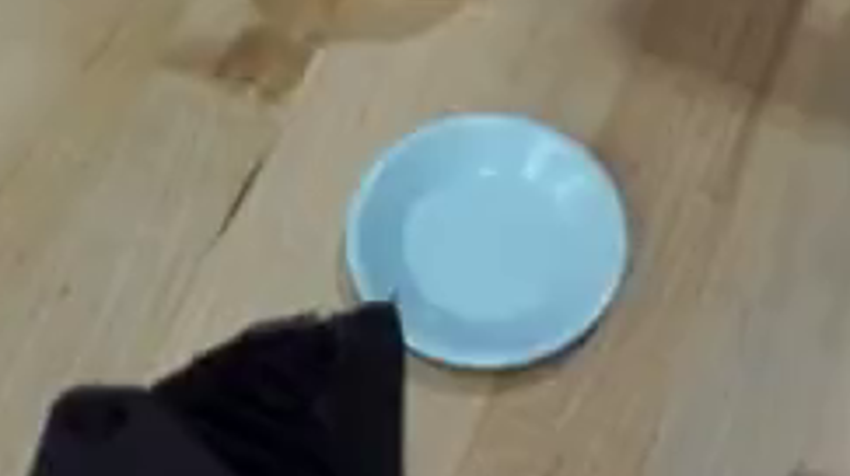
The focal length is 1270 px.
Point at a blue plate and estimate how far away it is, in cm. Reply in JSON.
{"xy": [487, 239], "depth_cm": 36.5}
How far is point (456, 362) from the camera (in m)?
0.341
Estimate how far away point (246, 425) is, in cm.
14.0
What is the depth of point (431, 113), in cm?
38.8
